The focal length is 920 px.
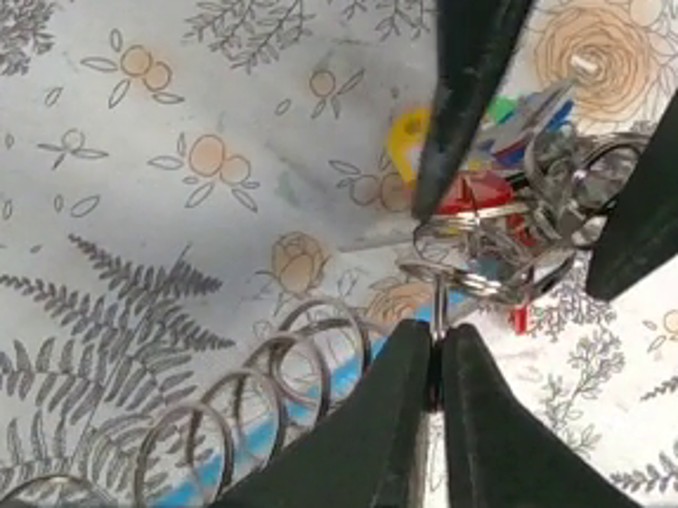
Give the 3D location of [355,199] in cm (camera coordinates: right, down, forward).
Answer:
(0.6, -1.7, 29.6)

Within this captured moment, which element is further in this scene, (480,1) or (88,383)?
(88,383)

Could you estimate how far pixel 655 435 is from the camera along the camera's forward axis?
11.71 inches

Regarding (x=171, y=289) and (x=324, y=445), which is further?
(x=171, y=289)

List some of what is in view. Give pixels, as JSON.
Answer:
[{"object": "keyring", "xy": [473, 258]}]

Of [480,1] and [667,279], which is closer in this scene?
[480,1]

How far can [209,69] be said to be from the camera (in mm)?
295

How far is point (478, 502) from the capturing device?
77mm

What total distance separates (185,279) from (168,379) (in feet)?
0.10

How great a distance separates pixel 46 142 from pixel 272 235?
0.07m

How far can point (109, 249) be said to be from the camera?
11.76 inches

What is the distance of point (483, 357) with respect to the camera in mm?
124

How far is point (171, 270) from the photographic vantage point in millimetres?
298

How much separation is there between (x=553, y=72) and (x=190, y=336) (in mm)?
144

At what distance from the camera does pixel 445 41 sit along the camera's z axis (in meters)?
0.13

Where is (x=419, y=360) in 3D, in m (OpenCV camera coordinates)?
(0.011, 0.014, 0.125)

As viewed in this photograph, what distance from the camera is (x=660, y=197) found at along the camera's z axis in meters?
0.14

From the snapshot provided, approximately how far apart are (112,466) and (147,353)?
0.04 meters
